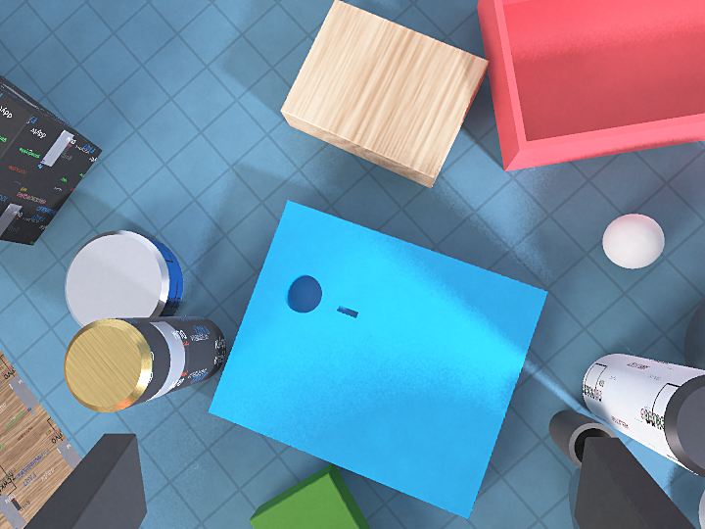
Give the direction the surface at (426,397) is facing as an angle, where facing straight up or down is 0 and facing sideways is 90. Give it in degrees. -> about 0°
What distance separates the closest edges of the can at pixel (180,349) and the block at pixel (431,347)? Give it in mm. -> about 9 mm
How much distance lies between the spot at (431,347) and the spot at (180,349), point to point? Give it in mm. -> about 173 mm
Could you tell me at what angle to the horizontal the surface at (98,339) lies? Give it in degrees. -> about 0°
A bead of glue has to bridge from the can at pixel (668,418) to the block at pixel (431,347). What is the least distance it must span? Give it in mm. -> about 50 mm
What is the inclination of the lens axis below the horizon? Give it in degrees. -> about 83°
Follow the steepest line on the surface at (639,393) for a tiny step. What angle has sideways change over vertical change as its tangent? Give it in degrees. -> about 0°
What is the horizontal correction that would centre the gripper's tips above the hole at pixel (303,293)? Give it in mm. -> about 82 mm
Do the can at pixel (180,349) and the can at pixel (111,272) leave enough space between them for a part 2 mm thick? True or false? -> true
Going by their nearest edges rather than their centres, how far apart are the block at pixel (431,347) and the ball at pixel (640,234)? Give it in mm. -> about 53 mm
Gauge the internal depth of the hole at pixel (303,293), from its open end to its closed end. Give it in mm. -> about 22 mm
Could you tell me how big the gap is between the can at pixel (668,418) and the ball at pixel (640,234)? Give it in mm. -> about 63 mm
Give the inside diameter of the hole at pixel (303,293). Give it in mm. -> about 29 mm
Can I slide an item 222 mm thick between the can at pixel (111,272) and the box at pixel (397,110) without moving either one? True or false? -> false
